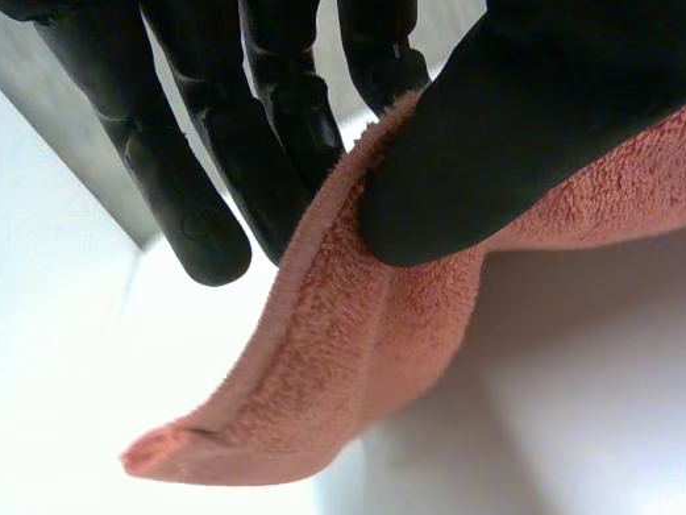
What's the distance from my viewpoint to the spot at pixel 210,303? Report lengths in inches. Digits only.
20.6
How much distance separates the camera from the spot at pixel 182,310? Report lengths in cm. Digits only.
54.4
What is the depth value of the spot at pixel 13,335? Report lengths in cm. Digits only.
45.3
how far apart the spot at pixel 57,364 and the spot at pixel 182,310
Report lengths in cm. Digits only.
12.5
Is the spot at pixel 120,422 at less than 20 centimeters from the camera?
Nope
